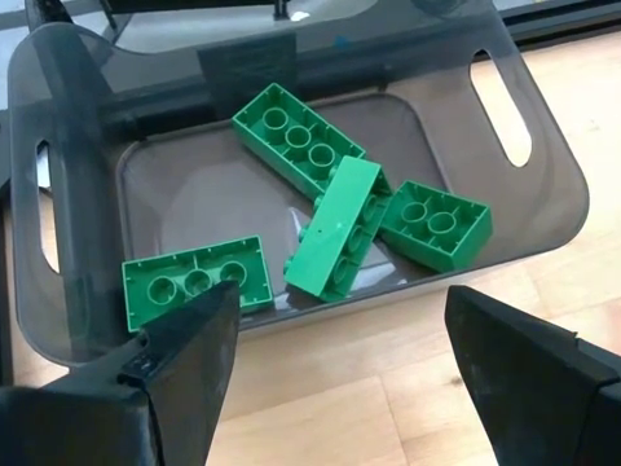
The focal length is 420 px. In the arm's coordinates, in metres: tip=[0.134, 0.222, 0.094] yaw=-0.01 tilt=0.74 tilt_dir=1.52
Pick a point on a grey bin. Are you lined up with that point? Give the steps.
Grey bin: pixel (58, 155)
Going straight down, the gripper lands at: (321, 357)
Error right in the image ≈ -0.123 m
Error up in the image ≈ 0.084 m
Image right, in the arm's axes = (cos(yaw), sin(yaw)) = (cos(-0.01), sin(-0.01)) = (1.000, -0.010)
Image up, in the arm's axes = (-sin(yaw), cos(yaw)) = (0.010, 1.000)
Move = error right * image right + error up * image up = -0.123 * (1.000, -0.010) + 0.084 * (0.010, 1.000) = (-0.122, 0.085) m
Target = tip + move = (0.134, 0.222) + (-0.122, 0.085) = (0.012, 0.307) m
Length of the move = sqrt((-0.122)^2 + 0.085^2) = 0.149 m
Lined up (within 0.02 m)? 0.149 >= 0.02, so no
